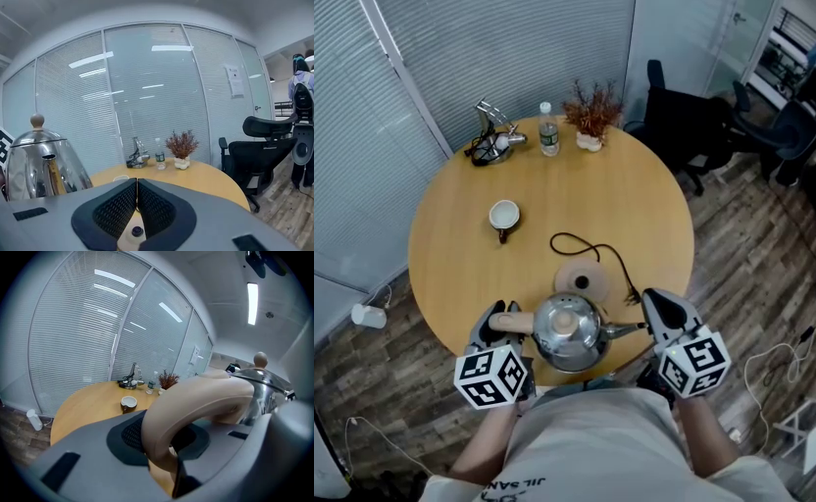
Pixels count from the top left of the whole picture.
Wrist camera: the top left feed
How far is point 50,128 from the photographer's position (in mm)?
810

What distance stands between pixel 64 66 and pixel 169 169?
1.592 m

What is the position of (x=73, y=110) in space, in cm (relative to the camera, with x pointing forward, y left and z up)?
(88.3, 91.0, 17.0)

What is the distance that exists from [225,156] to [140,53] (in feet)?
5.130

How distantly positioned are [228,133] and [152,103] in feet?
3.708

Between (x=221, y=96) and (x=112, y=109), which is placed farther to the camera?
(x=221, y=96)

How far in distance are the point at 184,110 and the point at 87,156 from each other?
3.980ft

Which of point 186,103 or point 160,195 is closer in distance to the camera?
point 160,195

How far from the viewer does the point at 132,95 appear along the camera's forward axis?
1033mm

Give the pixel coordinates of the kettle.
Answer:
[42, 160]

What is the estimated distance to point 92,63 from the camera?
0.911 m

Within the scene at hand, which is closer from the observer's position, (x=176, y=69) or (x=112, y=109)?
(x=112, y=109)

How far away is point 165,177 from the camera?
59.8 cm

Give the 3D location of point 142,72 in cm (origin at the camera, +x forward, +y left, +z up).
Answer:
(104.7, 14.4, 59.3)

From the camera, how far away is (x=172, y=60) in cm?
112.1

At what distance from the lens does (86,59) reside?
0.891m

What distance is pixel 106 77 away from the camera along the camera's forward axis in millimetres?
961

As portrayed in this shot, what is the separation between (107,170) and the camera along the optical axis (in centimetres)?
75.1
